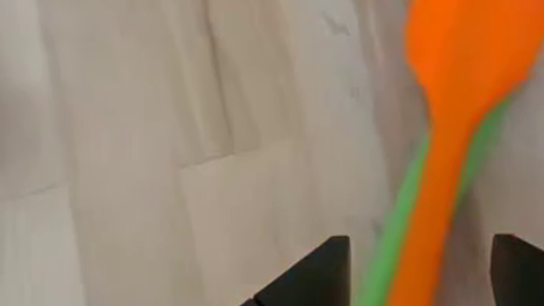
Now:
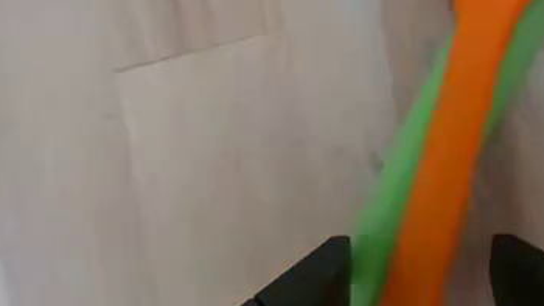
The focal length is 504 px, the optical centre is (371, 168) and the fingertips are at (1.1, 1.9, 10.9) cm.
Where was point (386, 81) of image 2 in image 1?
[381, 170]
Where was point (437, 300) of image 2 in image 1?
out of view
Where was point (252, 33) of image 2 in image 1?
[283, 138]
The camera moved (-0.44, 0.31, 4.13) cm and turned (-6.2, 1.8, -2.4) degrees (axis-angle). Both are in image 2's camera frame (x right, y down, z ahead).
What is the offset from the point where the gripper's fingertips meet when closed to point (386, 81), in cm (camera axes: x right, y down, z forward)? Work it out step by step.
In image 1: (381, 170)
Lens distortion: small
Corrected for the turn = (381, 170) rotated by (6.2, -1.8, 2.4) degrees = (366, 115)
Disparity in y = 115 - 81 = 34 px
Pixels from centre = 115 - 168 = -53 px
Depth = (focal length * move down - pixels from centre * move ahead) / disparity = (504 * 0.31 - (-53) * 4.13) / 34 = (156.24 - (-218.89)) / 34 = 375.13 / 34 = 11.0 cm
Right of the camera = (x - centre x) * depth / focal length = (386 - 371) * 11.0 / 504 = 0.3 cm
Down from the camera = (y - centre y) * depth / focal length = (81 - 168) * 11.0 / 504 = -1.9 cm
Offset = (right, down, depth) - fingertips = (0.3, -1.9, 11.0) - (1.1, 1.9, 10.9) = (-0.8, -3.8, 0.1) cm
Between the fingers? no
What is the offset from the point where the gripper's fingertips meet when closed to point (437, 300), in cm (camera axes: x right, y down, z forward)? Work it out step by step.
In image 1: out of view, so can't triangulate
Estimated depth ≈ 11.0 cm
Right of the camera = (x - centre x) * depth / focal length = (437 - 371) * 11.0 / 504 = 1.4 cm
Down from the camera = (y - centre y) * depth / focal length = (300 - 168) * 11.0 / 504 = 2.9 cm
Offset = (right, down, depth) - fingertips = (1.4, 2.9, 11.0) - (1.1, 1.9, 10.9) = (0.3, 1.0, 0.1) cm
Between the fingers? maybe
